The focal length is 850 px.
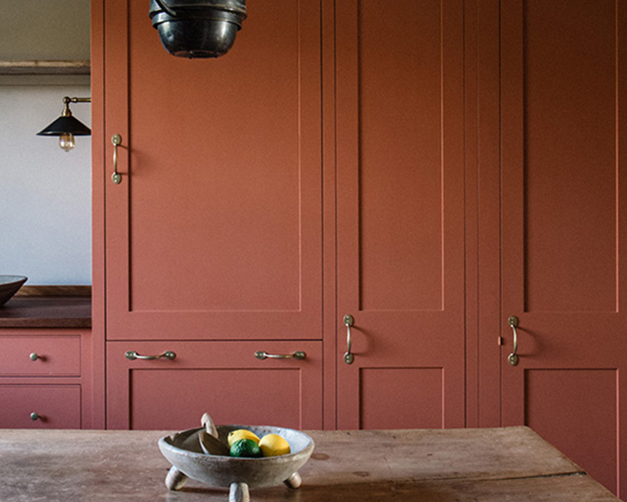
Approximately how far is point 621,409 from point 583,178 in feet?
2.98

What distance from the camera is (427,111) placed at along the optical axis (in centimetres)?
329

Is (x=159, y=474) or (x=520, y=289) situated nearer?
(x=159, y=474)

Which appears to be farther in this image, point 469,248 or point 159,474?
point 469,248

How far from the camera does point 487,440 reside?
2155 millimetres

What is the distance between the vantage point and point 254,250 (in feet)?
10.8

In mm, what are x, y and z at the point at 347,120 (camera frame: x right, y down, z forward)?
(131, -506, 3283)

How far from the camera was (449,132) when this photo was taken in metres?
3.29

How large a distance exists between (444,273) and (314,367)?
2.04 ft

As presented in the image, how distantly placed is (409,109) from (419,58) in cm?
20

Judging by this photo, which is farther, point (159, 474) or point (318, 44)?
point (318, 44)

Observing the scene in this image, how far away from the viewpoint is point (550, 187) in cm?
331

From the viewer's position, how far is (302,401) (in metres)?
3.30

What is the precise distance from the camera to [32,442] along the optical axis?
83.5 inches

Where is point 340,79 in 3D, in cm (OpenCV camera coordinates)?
(10, -66, 328)

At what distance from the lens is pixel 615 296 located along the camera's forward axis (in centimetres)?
331

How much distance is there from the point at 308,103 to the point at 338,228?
1.63 ft

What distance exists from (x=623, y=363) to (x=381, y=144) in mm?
1266

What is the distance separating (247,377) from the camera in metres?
3.30

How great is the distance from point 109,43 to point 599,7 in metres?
1.90

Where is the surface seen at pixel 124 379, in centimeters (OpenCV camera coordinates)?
(-72, 49, 329)

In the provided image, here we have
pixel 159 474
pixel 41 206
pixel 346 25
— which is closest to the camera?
pixel 159 474

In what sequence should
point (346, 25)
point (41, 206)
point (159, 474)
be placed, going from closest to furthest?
point (159, 474), point (346, 25), point (41, 206)
